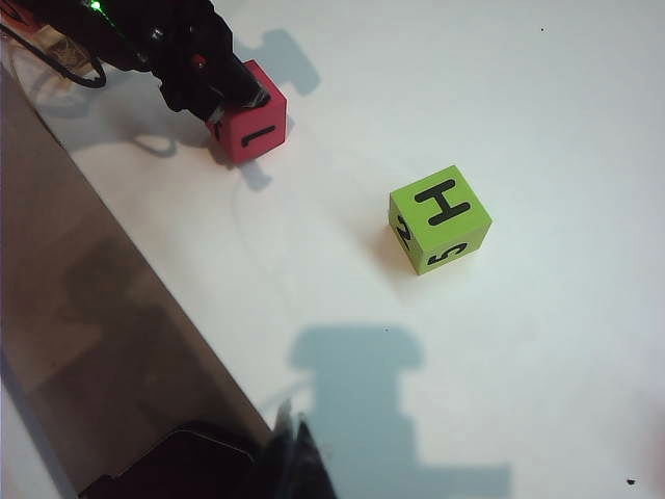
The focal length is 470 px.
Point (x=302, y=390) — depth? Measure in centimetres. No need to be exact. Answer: about 33 centimetres
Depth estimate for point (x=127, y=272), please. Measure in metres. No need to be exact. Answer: about 1.20 metres
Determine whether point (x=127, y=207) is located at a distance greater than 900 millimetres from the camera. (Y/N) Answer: N
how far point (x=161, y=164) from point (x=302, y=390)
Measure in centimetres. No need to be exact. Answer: about 23 centimetres
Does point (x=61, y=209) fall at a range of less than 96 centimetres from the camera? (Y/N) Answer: N
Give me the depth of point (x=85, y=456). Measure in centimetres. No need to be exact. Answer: about 105 centimetres
